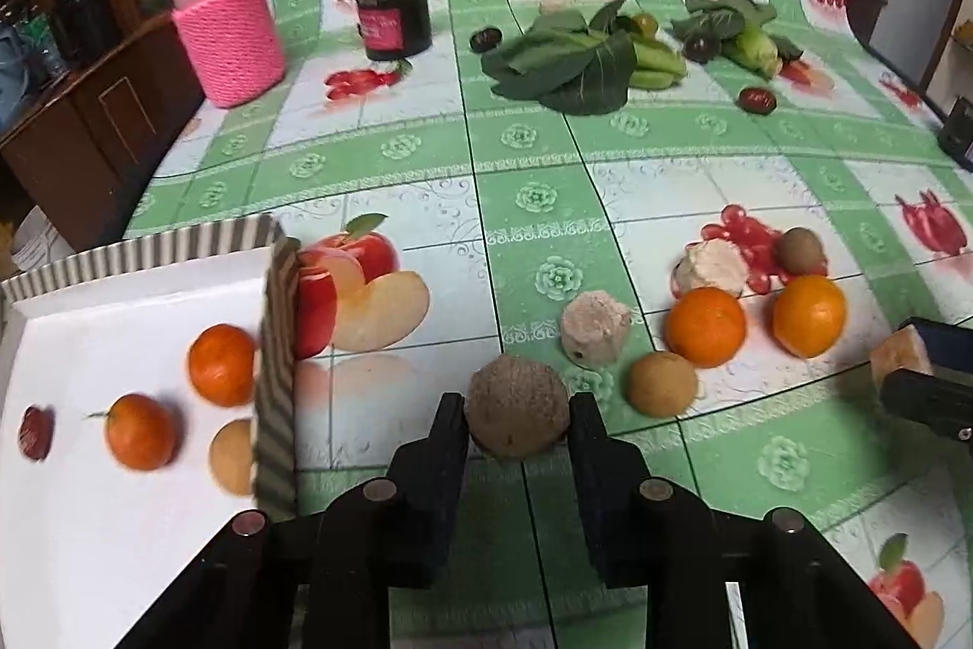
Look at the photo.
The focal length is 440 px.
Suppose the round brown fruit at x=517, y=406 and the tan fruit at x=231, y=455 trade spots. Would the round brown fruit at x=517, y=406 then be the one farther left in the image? yes
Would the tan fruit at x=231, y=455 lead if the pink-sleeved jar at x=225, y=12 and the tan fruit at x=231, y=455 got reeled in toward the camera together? yes
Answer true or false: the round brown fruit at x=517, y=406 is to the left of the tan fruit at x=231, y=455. false
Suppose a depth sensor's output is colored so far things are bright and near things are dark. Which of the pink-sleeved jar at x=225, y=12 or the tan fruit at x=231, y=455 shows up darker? the tan fruit
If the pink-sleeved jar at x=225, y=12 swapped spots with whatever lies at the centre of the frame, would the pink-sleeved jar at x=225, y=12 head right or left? right
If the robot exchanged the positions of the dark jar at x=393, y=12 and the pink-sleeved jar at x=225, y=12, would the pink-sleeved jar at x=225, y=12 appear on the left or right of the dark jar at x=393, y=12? right
